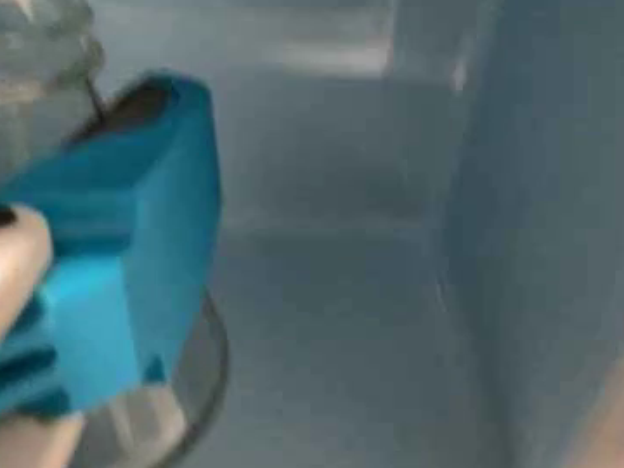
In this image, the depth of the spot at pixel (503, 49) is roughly 8 inches.
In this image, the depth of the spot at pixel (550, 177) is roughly 7 inches.
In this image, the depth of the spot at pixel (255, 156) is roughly 10 inches.
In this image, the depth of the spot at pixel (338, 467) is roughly 8 inches.
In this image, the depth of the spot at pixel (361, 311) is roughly 10 inches.
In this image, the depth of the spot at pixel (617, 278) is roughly 6 inches.
